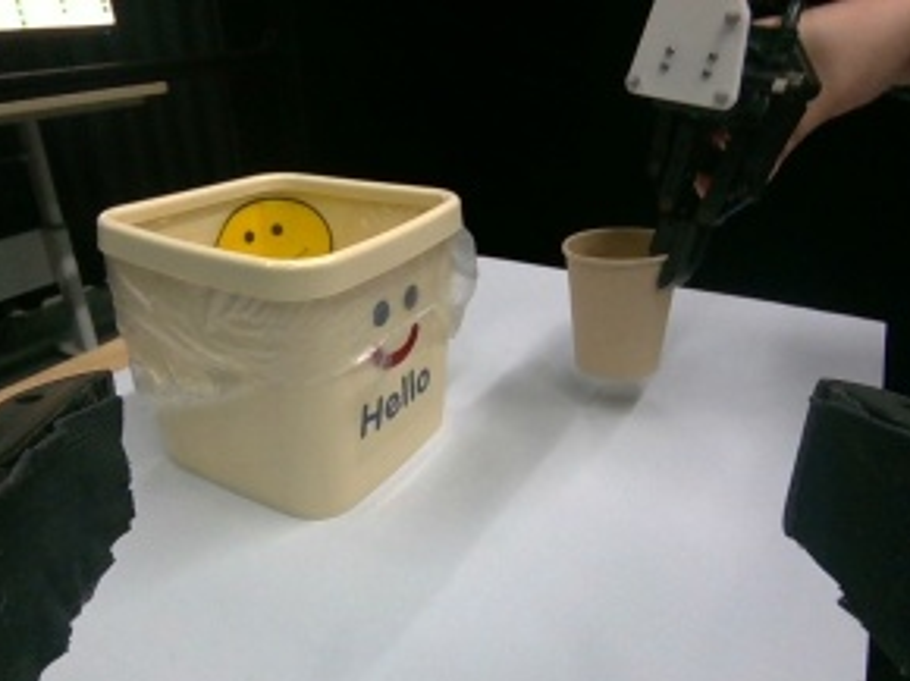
Operator: With sorted(objs, key=lambda o: -o.x), would the tan paper cup appear after or before a detection at the image's centre column? Return JSON.
Robot: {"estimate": "before"}
Operator: To avoid crossing, the arm entering from the image's left edge should take which object, the tan paper cup or the plastic liner? Return JSON.
Robot: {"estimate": "the plastic liner"}
Operator: If the arm reached for the image centre instead of the plastic liner, which way would it need to shift to reach the plastic liner, left or right? Return JSON.
Robot: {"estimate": "left"}
Operator: To reach the cream tub at (296,359) from the image centre, should the gripper move away from or towards the image's right edge? Return JSON.
Robot: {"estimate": "away from"}
Operator: Does hugging the left side of the frame give less or more clearance from the cream tub at (296,359) than hugging the right side? Return JSON.
Robot: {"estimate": "less"}
